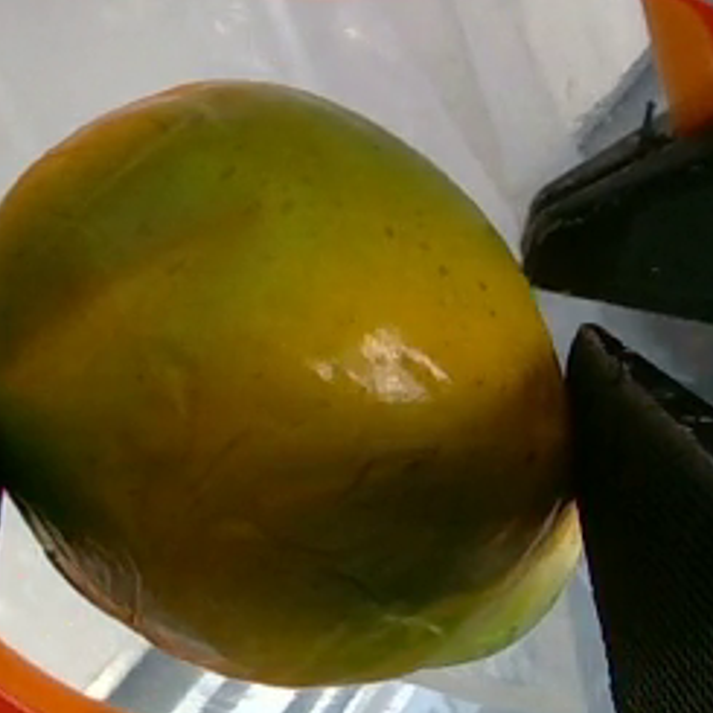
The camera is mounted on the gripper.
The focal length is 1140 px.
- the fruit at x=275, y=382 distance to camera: 10.7 cm
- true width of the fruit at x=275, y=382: 5.9 cm
